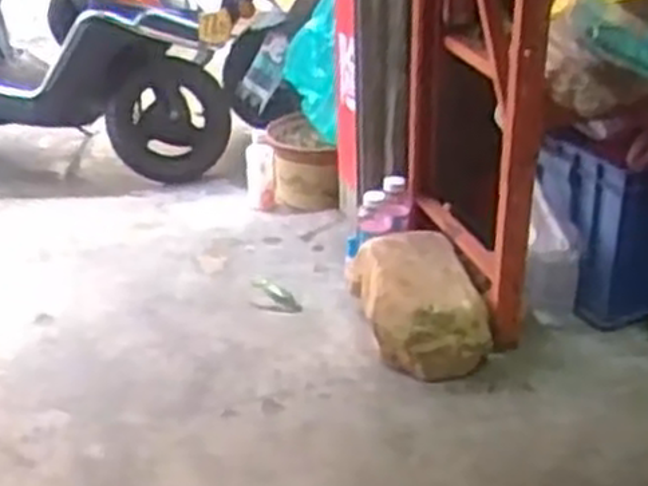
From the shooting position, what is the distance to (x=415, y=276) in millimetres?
1783

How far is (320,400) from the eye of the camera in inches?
67.16

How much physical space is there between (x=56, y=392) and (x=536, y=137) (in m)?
0.967

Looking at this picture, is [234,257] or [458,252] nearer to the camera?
[458,252]

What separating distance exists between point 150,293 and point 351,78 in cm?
66.2

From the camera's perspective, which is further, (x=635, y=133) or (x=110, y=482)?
(x=635, y=133)

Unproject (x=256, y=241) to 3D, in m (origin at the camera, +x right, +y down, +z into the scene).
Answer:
(-0.165, -0.003, 2.327)

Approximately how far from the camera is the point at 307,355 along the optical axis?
6.022ft

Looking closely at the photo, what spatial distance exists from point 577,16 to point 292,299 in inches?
31.46

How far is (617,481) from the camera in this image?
152.1 centimetres

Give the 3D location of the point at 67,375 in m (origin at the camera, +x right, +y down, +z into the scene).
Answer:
(-0.489, 0.253, 1.790)

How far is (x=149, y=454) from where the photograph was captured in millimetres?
1565

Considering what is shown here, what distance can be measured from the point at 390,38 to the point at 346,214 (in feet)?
1.580

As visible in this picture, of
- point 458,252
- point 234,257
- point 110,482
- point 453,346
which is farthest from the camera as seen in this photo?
point 234,257

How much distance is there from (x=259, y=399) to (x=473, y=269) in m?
0.519

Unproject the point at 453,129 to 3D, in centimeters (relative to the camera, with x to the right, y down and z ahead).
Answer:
(27.0, -23.9, 204.9)

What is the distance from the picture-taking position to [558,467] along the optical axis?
1546 mm

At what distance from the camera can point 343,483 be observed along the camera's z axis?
1512 millimetres

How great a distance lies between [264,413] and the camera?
1682mm

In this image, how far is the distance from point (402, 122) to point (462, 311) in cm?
52.0

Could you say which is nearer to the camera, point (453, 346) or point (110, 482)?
point (110, 482)

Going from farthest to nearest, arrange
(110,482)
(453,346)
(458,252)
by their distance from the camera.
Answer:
(458,252) > (453,346) > (110,482)

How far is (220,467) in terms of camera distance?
5.068ft
